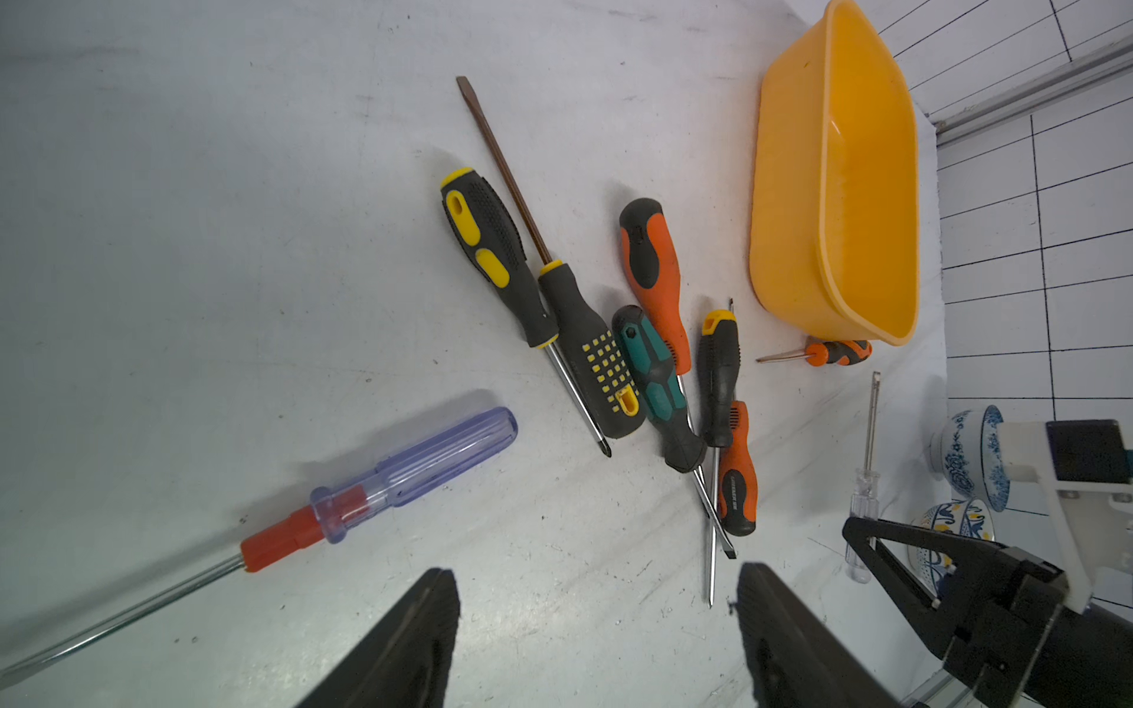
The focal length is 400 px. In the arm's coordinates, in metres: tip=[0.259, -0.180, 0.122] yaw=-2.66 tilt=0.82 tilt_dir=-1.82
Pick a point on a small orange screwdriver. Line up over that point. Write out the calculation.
Small orange screwdriver: pixel (839, 352)
Going straight down, the gripper lands at: (447, 493)
Error right in the image ≈ 0.327 m
Error up in the image ≈ 0.076 m
Image right, in the arm's axes = (cos(yaw), sin(yaw)) = (cos(-2.66), sin(-2.66)) = (-0.886, -0.463)
Image up, in the arm's axes = (-sin(yaw), cos(yaw)) = (0.463, -0.886)
Move = error right · image right + error up · image up = 0.327 · (-0.886, -0.463) + 0.076 · (0.463, -0.886) = (-0.255, -0.219) m
Goal = tip + move = (0.259, -0.180) + (-0.255, -0.219) = (0.004, -0.399) m
Length of the move = √((-0.255)² + (-0.219)²) = 0.336 m
Lined up to begin with (within 0.02 m)? 0.336 ≥ 0.02, so no
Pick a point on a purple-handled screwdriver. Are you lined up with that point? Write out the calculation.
Purple-handled screwdriver: pixel (429, 449)
Going straight down, the gripper lands at: (447, 493)
Error right in the image ≈ -0.012 m
Error up in the image ≈ 0.020 m
Image right, in the arm's axes = (cos(yaw), sin(yaw)) = (cos(-2.66), sin(-2.66)) = (-0.886, -0.463)
Image up, in the arm's axes = (-sin(yaw), cos(yaw)) = (0.463, -0.886)
Move = error right · image right + error up · image up = -0.012 · (-0.886, -0.463) + 0.020 · (0.463, -0.886) = (0.020, -0.012) m
Goal = tip + move = (0.259, -0.180) + (0.020, -0.012) = (0.279, -0.192) m
Length of the move = √(0.020² + (-0.012)²) = 0.023 m
Lined up (within 0.02 m)? 0.023 ≥ 0.02, so no
